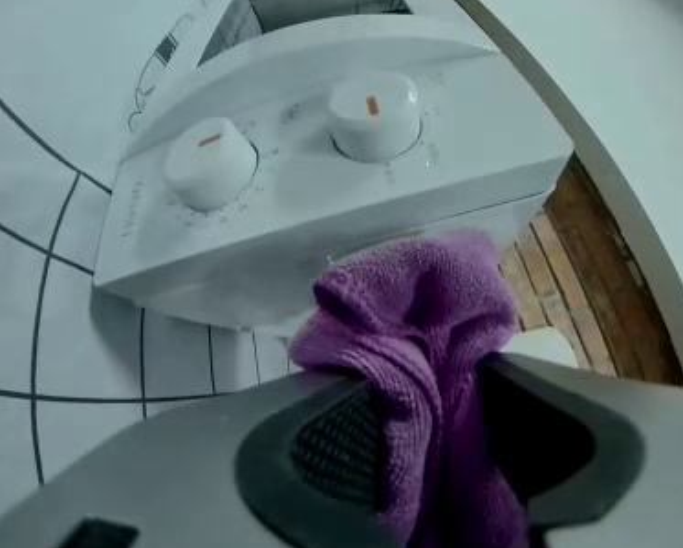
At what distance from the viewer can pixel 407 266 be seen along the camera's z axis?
0.292 feet

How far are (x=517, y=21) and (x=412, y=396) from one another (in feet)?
3.754

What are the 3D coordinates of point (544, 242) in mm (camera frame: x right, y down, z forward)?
(451, -55, 509)

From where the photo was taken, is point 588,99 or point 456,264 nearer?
point 456,264

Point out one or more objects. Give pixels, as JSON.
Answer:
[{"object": "white microwave", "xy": [336, 182]}]

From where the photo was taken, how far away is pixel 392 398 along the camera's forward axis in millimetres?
84

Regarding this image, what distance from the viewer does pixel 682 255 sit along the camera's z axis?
11.15 inches

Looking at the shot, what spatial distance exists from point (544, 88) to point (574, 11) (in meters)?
0.611

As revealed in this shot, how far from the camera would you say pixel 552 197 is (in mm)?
528

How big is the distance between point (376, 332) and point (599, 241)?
70.3cm

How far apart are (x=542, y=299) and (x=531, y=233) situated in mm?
157

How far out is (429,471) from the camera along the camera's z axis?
0.089m

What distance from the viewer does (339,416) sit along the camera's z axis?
75 millimetres

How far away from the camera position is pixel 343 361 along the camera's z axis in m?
0.087

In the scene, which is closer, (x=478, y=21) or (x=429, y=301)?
(x=429, y=301)

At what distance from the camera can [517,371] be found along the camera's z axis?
7.2cm

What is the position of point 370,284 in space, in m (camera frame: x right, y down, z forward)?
(0.009, 0.004, 0.089)
